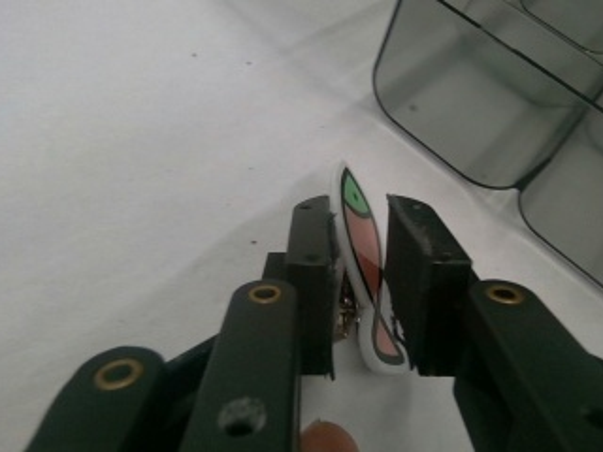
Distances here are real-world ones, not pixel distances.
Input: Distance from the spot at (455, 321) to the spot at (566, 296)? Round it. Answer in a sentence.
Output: The spot at (455, 321) lies at a distance from the spot at (566, 296) of about 7 cm.
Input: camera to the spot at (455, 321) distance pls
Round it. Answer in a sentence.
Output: Relative to the camera, the spot at (455, 321) sits at a depth of 7 cm.
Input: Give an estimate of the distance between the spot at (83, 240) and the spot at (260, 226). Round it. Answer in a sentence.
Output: The segment joining the spot at (83, 240) and the spot at (260, 226) has a length of 4 cm.
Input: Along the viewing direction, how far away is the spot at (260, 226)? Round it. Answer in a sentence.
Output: From the lens, the spot at (260, 226) is about 11 cm away.
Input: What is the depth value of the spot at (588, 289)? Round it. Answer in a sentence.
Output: The spot at (588, 289) sits 12 cm from the camera.
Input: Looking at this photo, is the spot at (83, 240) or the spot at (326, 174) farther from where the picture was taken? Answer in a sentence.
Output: Of the spot at (83, 240) and the spot at (326, 174), the more distant from the viewpoint is the spot at (326, 174).
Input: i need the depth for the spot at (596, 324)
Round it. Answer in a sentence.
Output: The picture puts the spot at (596, 324) at a depth of 12 cm.
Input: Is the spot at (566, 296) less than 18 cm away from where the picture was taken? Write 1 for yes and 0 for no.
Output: 1
